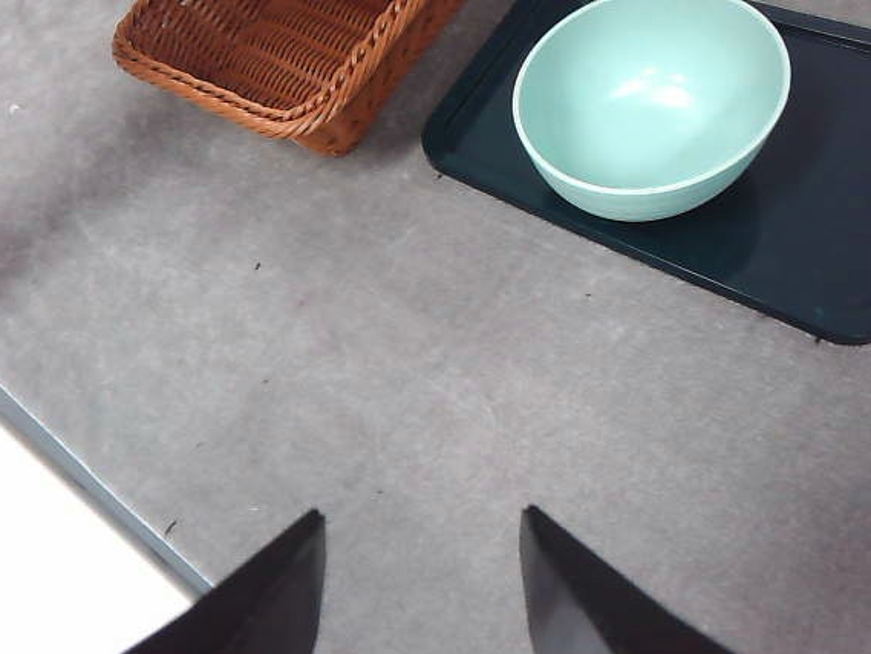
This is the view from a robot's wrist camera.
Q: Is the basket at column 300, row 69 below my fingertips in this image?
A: No.
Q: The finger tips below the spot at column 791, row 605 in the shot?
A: No.
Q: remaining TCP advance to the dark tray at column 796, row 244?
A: 21.9 centimetres.
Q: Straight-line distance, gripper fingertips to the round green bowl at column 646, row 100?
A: 32.8 centimetres.
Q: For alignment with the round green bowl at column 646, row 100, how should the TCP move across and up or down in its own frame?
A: 12.2 centimetres to the right, then 7.0 centimetres up.
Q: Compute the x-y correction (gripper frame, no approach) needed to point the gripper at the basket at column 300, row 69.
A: 7.8 centimetres to the left, then 8.9 centimetres up.
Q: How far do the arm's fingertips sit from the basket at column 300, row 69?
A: 41.0 centimetres.
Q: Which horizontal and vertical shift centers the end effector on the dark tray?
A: 17.6 centimetres to the right, then 0.8 centimetres up.
